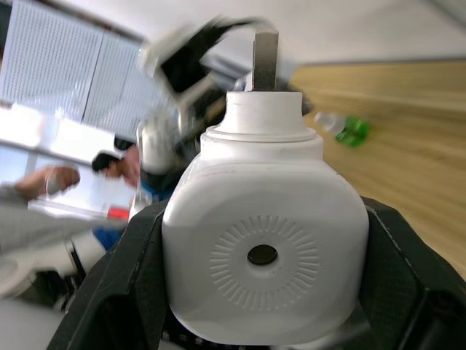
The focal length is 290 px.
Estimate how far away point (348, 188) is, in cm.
7.4
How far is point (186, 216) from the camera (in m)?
0.07
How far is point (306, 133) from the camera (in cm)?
7.7
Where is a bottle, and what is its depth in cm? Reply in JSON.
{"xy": [350, 130], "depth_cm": 38.4}
